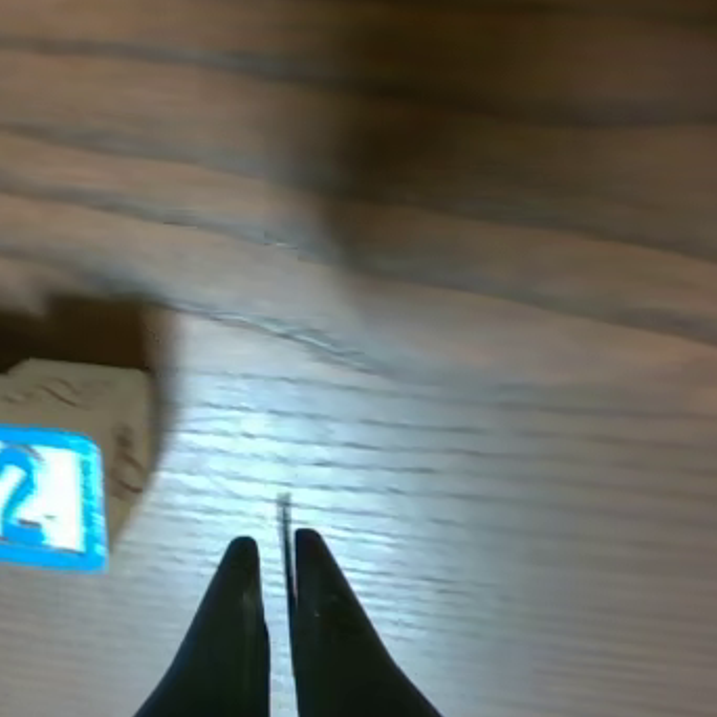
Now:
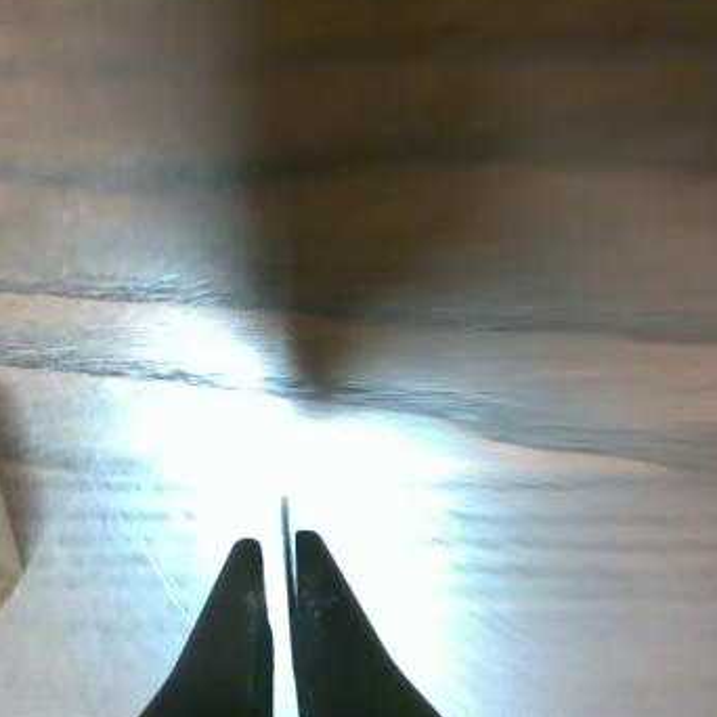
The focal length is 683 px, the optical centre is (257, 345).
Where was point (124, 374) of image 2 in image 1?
[473, 290]
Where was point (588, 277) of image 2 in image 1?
out of view
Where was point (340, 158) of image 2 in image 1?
out of view
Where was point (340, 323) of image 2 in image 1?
[690, 261]
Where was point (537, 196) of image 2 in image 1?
out of view
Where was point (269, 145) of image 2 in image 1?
[671, 94]
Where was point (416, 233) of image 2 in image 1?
out of view
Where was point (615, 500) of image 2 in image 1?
out of view
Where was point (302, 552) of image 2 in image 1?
on the gripper
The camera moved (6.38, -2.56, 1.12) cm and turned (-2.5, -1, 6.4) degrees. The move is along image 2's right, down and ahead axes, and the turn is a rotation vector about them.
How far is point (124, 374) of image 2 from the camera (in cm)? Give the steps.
In image 1: (473, 290)
Lens distortion: small
Without the rotation = (473, 290) rotated by (2.5, 1, -6.4) degrees = (478, 235)
Parallax in x = 478 - 124 = 354 px
Pixels from centre = 478 - 257 = 221 px
Depth = (focal length * move right - pixels from centre * move ahead) / parallax = (683 * 6.38 - 221 * 1.12) / 354 = (4357.54 - 247.52) / 354 = 4110.02 / 354 = 11.6 cm
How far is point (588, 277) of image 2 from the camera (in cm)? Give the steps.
In image 1: out of view, so can't triangulate
Depth by eye ≈ 9.9 cm
